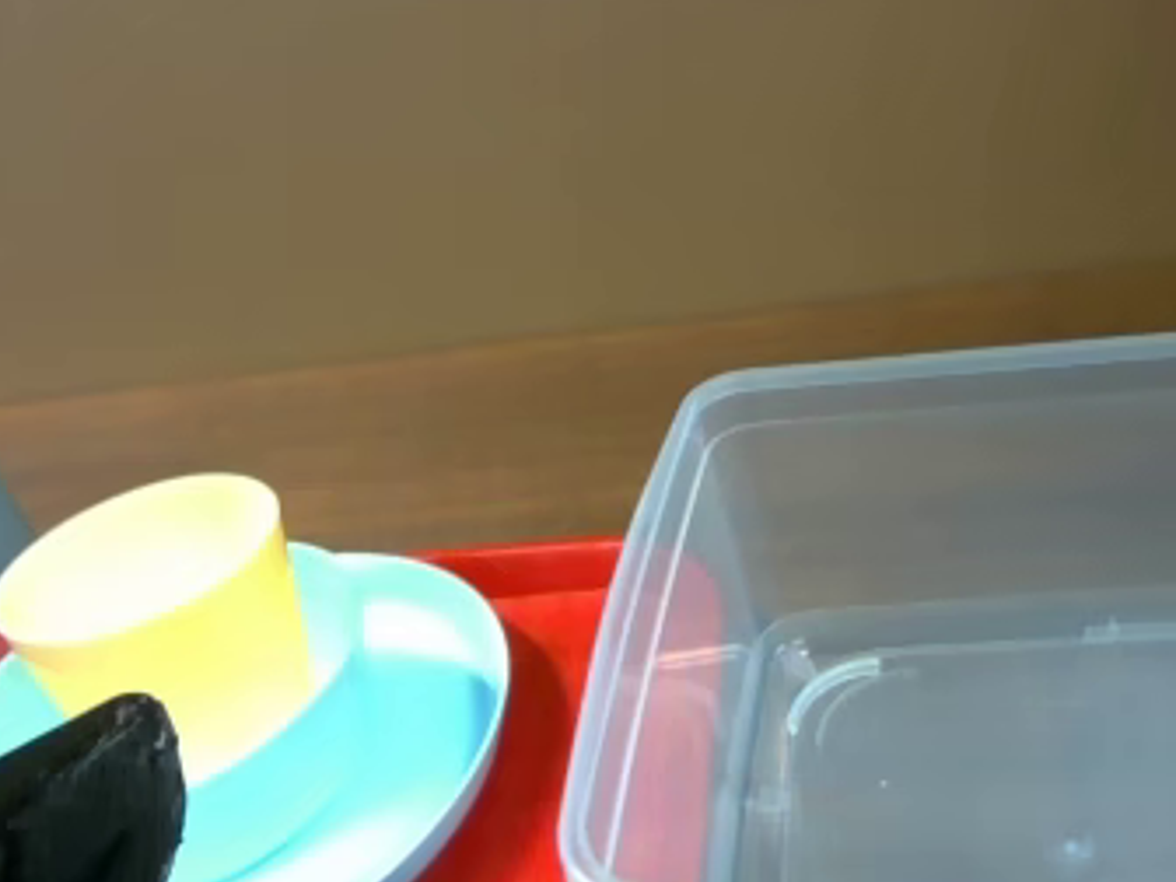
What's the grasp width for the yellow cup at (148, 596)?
Approx. 7.2 centimetres.

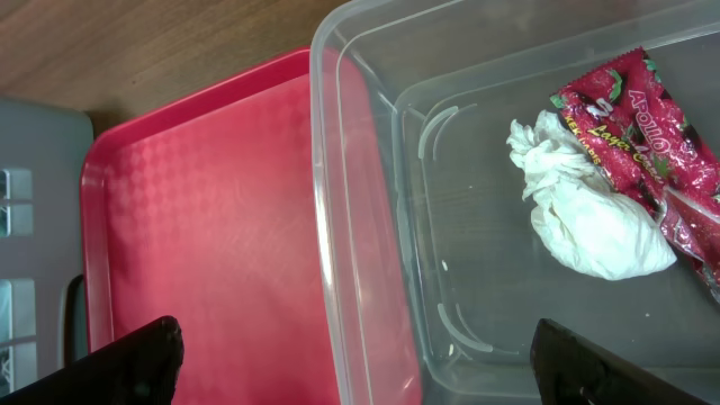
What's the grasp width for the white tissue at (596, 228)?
Approx. 3.8 centimetres.

